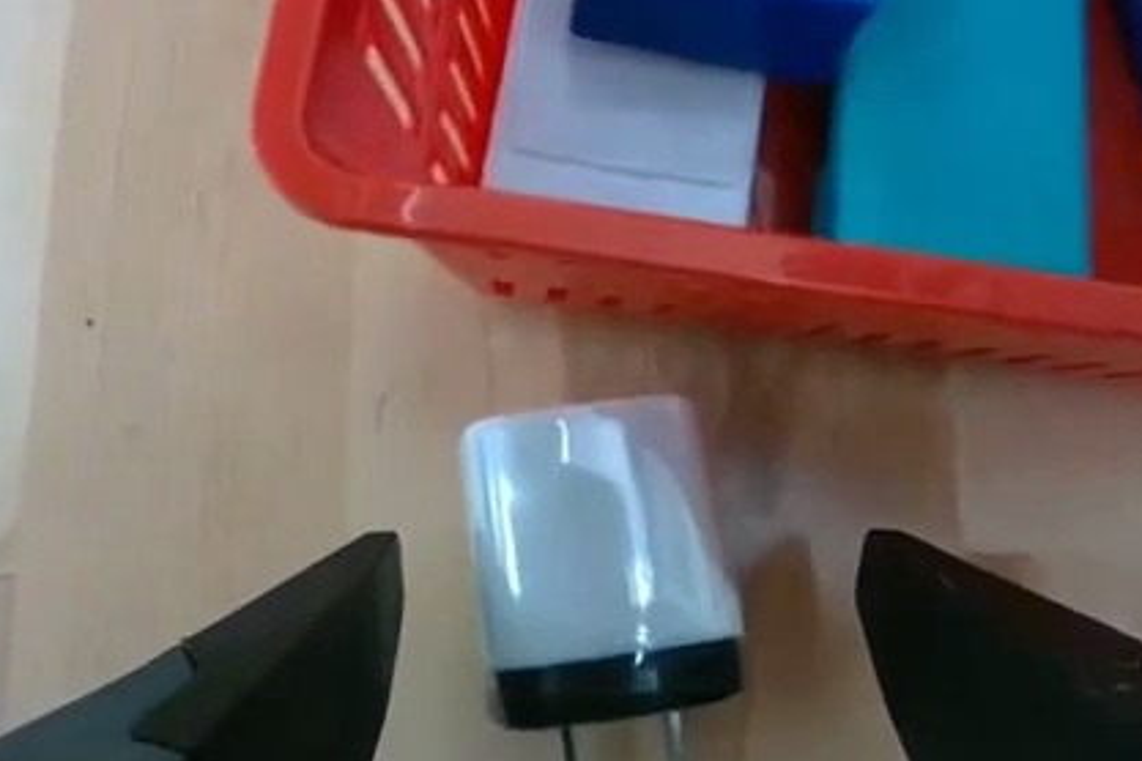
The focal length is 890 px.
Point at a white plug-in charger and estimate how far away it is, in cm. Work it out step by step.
Pixel: (590, 554)
Endpoints: (483, 639), (741, 609)
Span in the image = sqrt((741 - 483)^2 + (639 - 609)^2) = 260 px
True span: about 2.7 cm
Depth = focal length * true span / span in the image = 890 * 2.7 / 260 = 9.2 cm
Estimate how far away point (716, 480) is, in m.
0.12
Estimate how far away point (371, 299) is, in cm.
12.4
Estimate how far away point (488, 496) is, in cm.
9.5
